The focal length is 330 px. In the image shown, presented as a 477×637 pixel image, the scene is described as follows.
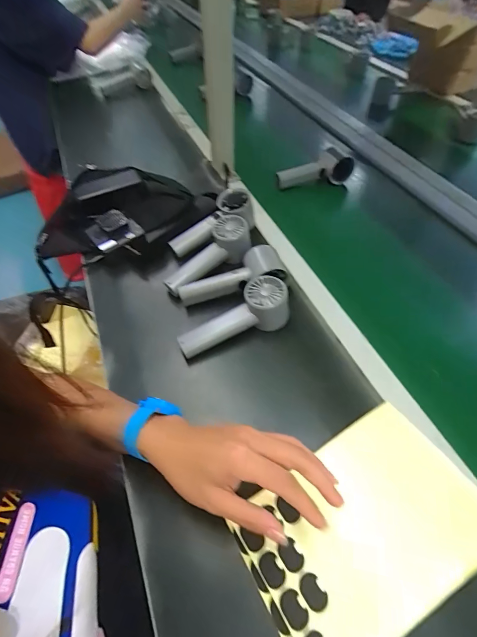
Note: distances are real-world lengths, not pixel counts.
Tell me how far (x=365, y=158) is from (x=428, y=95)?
0.33 meters

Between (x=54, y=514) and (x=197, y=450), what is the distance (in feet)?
0.36

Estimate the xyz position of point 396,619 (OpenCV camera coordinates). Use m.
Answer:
(0.134, 0.255, 0.282)

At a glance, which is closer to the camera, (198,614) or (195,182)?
(198,614)

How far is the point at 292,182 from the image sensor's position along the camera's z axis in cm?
67.7

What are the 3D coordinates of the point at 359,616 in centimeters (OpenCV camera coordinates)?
(10.4, 25.7, 28.6)

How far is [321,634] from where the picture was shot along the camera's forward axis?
27.9cm

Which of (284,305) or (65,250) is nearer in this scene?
(284,305)

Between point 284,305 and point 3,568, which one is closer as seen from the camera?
point 3,568

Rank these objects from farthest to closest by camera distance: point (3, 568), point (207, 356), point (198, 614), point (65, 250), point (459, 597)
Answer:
point (65, 250)
point (207, 356)
point (198, 614)
point (459, 597)
point (3, 568)

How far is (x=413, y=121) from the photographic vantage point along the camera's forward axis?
2.936 feet

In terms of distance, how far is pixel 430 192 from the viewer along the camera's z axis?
27.15 inches

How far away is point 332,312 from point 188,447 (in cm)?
29.1

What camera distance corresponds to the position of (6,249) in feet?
5.60

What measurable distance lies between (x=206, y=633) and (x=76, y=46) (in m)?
1.44

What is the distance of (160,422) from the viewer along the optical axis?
1.004ft

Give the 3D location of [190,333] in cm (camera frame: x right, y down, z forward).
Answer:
(-6.4, 2.0, 44.1)

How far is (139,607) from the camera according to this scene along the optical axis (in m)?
0.36

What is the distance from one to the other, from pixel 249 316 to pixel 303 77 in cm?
104.4

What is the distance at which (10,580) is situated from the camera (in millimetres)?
203

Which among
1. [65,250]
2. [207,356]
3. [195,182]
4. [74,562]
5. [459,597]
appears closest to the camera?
[74,562]

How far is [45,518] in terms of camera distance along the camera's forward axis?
0.761 feet

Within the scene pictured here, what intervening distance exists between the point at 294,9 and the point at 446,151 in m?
1.50
